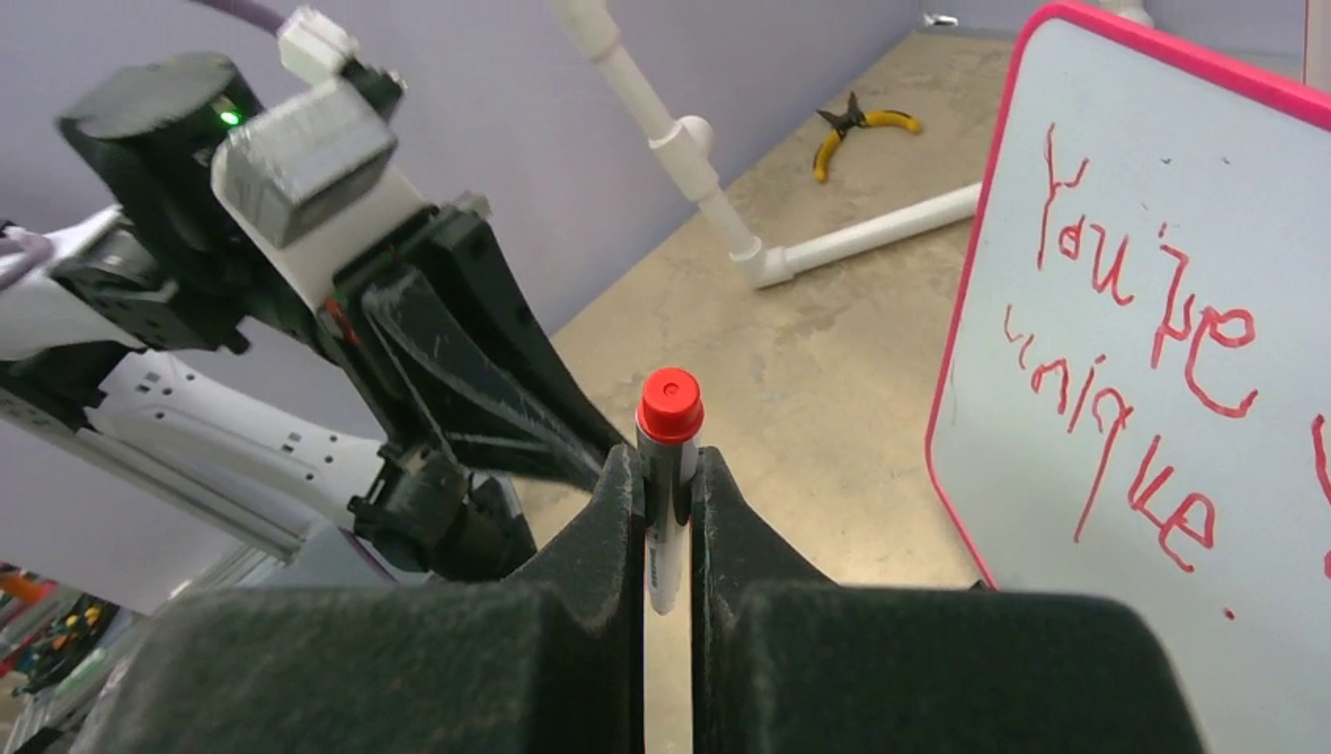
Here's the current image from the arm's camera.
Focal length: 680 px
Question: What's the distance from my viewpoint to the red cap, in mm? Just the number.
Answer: 112

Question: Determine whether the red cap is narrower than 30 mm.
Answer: yep

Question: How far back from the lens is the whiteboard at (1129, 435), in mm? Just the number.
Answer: 253

